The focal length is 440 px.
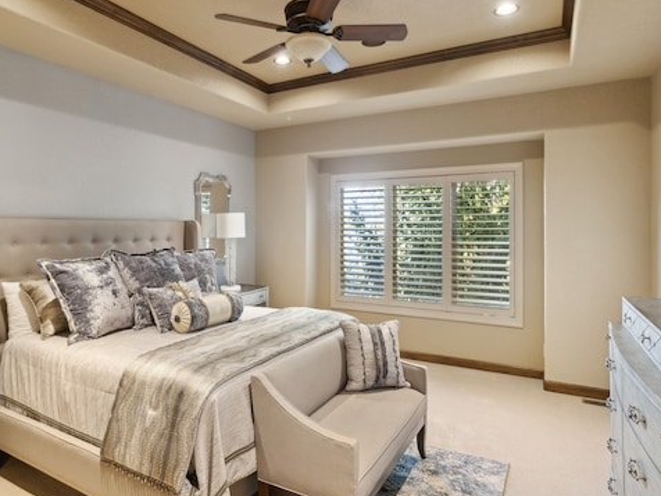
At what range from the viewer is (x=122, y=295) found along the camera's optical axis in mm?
2805

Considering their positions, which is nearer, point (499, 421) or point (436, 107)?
point (499, 421)

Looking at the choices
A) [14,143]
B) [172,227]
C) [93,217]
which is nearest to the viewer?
[14,143]

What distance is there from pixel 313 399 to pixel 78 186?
2.46m

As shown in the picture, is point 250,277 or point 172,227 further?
point 250,277

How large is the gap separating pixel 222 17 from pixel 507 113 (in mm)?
2884

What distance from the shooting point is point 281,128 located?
5306 mm

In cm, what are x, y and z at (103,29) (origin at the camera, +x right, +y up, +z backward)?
(-155, 149, -289)

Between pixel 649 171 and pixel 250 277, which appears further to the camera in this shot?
pixel 250 277

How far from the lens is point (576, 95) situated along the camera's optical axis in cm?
396

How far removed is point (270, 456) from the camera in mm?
2026

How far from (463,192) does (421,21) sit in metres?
2.04

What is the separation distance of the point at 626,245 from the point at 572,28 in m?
1.85

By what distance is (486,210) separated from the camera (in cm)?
473

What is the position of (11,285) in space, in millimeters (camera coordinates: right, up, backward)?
(-2060, -240, -2725)

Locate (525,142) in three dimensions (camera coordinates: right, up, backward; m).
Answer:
(1.92, 1.06, -4.55)

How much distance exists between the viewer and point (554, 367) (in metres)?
4.15

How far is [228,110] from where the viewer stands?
4474mm

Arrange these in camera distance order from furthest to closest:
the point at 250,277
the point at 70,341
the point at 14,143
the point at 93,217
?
the point at 250,277, the point at 93,217, the point at 14,143, the point at 70,341

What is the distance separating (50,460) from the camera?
229cm

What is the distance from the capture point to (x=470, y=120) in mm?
4388

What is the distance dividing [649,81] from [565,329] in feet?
7.05

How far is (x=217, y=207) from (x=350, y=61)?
2.05 m
